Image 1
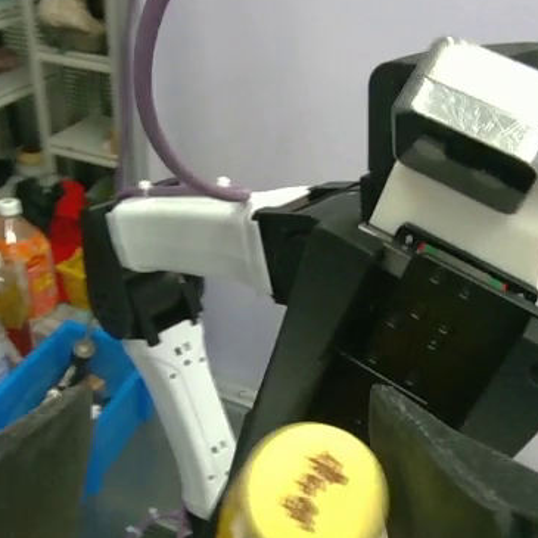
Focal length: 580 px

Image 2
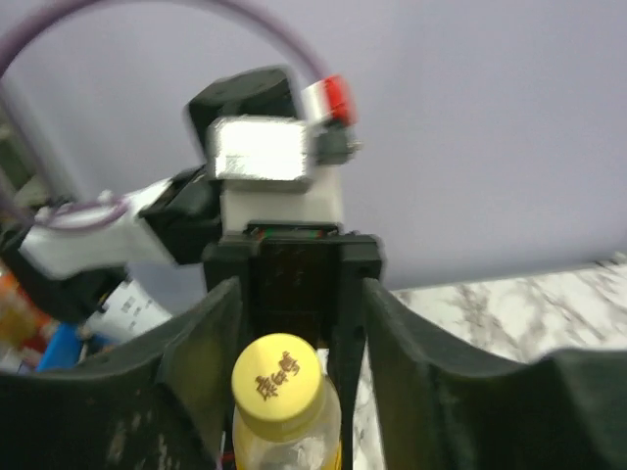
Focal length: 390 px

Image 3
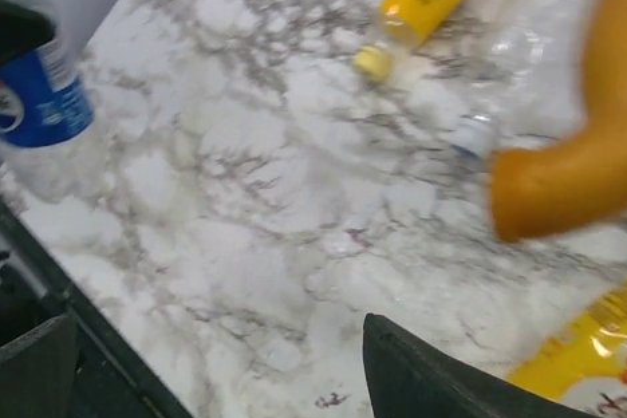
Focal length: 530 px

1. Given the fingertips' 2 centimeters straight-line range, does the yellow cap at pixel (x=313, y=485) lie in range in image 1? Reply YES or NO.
NO
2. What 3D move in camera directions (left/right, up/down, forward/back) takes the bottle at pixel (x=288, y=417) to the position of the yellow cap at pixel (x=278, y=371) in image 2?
0.4 centimeters to the left / 1.0 centimeters up / 0.7 centimeters forward
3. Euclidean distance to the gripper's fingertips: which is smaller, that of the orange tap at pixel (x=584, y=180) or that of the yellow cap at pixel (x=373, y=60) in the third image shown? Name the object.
the orange tap
